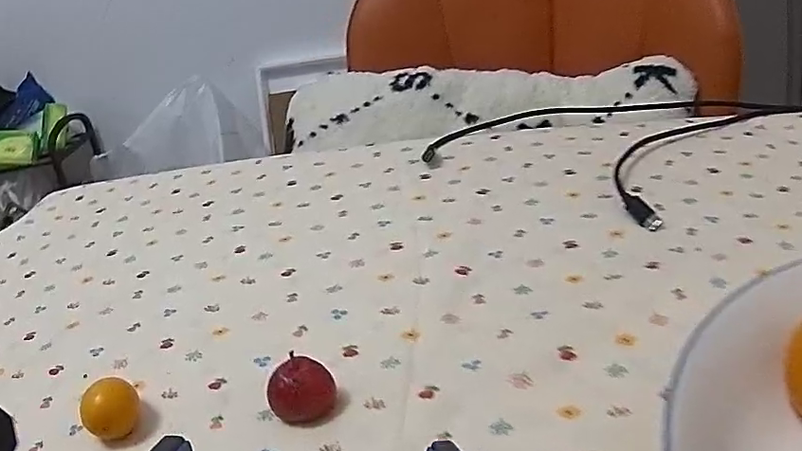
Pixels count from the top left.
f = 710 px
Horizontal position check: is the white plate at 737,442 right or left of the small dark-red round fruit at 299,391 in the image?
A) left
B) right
B
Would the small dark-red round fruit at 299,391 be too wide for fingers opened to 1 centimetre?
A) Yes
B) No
A
